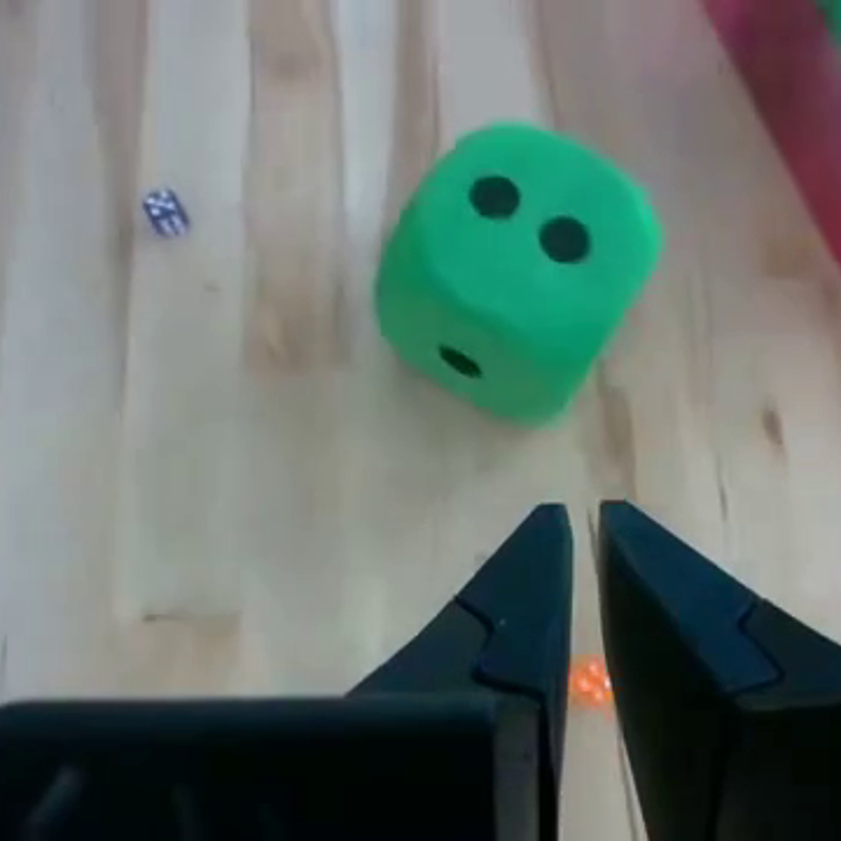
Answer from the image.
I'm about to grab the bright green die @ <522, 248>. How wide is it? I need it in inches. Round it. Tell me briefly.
Somewhere near 3 inches.
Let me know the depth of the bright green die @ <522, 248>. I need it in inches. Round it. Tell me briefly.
Close to 10 inches.
